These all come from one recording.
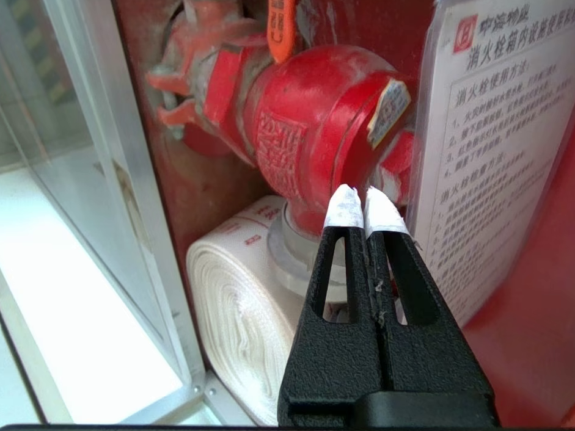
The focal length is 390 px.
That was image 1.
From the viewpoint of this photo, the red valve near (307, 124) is 0.20 metres away.
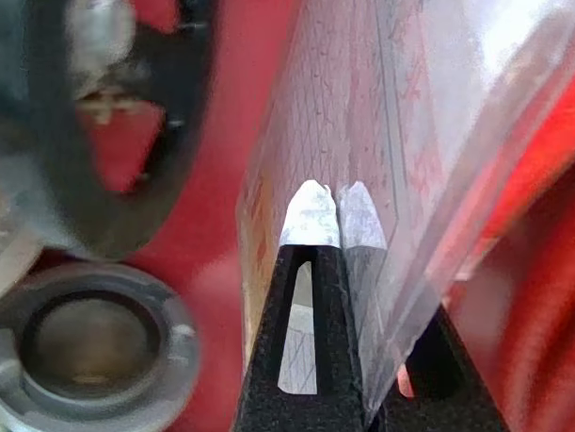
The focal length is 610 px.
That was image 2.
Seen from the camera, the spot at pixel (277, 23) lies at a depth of 0.23 metres.
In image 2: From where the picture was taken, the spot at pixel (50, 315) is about 0.31 metres away.
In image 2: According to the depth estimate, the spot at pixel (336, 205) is 0.13 metres from the camera.
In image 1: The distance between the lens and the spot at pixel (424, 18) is 0.24 metres.
